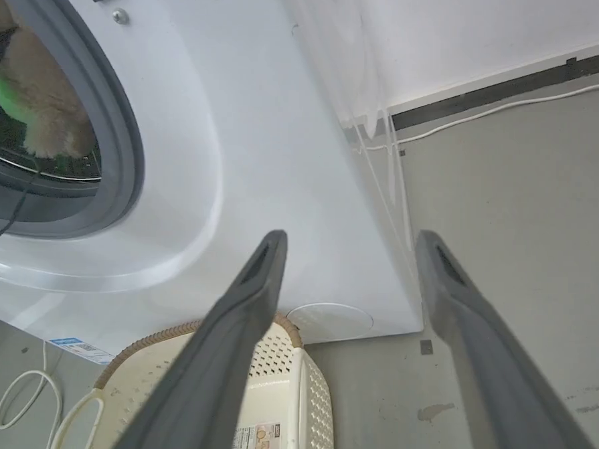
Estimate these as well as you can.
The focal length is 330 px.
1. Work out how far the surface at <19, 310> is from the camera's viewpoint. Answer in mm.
Around 506 millimeters.
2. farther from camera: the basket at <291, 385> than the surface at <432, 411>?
No
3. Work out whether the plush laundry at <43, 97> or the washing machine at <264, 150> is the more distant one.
That's the plush laundry.
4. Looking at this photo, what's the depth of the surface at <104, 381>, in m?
Its depth is about 0.452 meters.
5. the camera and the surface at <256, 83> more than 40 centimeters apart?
No
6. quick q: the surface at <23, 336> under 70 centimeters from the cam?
No
